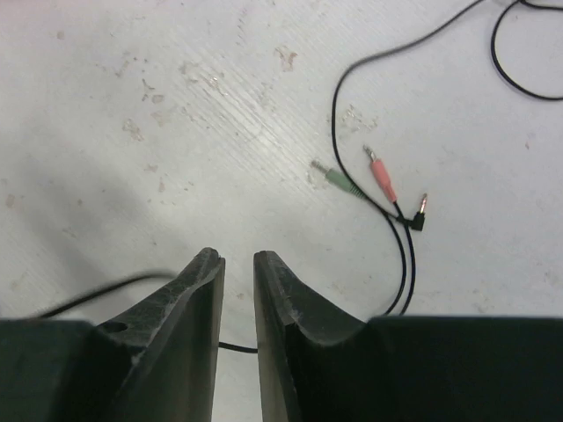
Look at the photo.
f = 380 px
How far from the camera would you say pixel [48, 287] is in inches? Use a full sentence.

From the viewpoint of this photo, pixel [48, 287] is 11.9 inches away.

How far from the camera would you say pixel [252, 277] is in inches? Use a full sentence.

The image puts pixel [252, 277] at a depth of 11.8 inches.

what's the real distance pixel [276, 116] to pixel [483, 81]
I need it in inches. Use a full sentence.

Measured point to point, pixel [276, 116] and pixel [483, 81] are 6.0 inches apart.

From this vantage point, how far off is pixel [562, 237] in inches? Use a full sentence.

The camera is separated from pixel [562, 237] by 11.6 inches.

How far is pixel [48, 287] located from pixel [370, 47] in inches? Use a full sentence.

The segment joining pixel [48, 287] and pixel [370, 47] has a length of 12.7 inches.

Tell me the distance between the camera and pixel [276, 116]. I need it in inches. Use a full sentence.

Pixel [276, 116] sits 11.6 inches from the camera.

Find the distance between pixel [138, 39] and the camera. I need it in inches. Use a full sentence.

The image puts pixel [138, 39] at a depth of 11.6 inches.

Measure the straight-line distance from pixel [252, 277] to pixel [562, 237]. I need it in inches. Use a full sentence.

Measured point to point, pixel [252, 277] and pixel [562, 237] are 9.0 inches apart.

